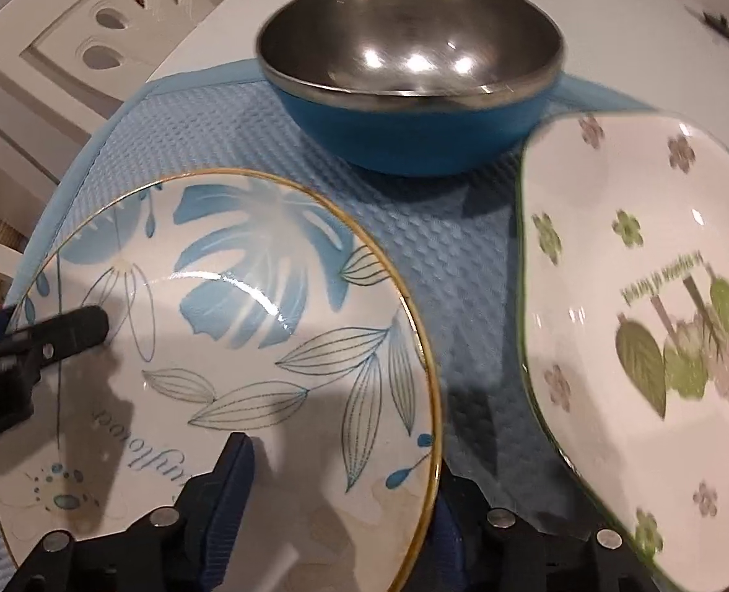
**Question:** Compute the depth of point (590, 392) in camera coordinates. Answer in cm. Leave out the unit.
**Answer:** 9.3

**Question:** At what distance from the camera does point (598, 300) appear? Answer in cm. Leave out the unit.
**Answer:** 10.4

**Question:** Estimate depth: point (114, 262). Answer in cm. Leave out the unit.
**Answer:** 13.6

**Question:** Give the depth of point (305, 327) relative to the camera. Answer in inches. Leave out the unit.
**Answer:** 4.5

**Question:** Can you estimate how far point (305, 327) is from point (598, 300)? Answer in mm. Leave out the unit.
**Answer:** 93

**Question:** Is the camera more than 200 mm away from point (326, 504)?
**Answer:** no

